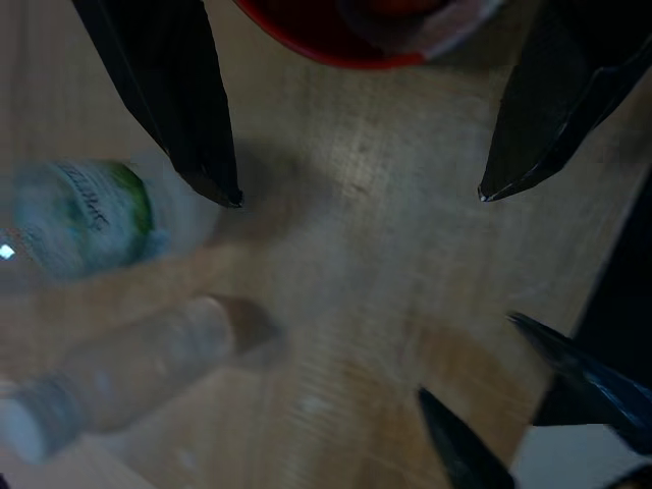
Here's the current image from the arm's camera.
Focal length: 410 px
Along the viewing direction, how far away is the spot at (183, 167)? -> Roughly 3.2in from the viewpoint.
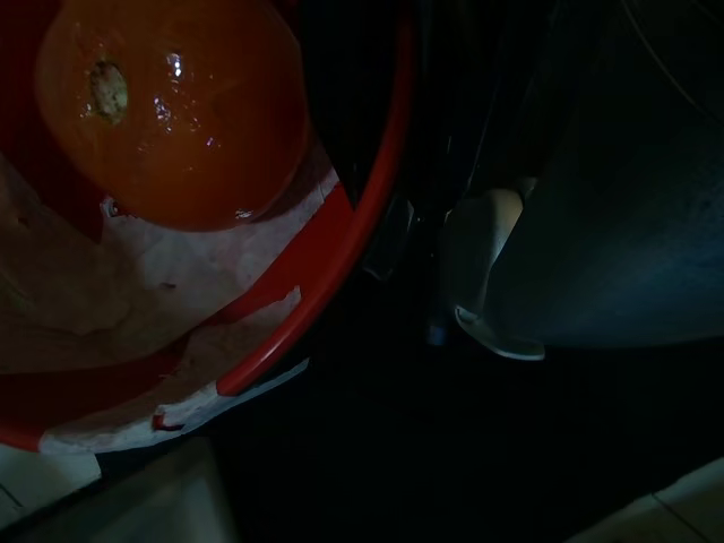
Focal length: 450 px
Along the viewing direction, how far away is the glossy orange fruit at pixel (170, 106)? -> Roughly 3.7in from the viewpoint.
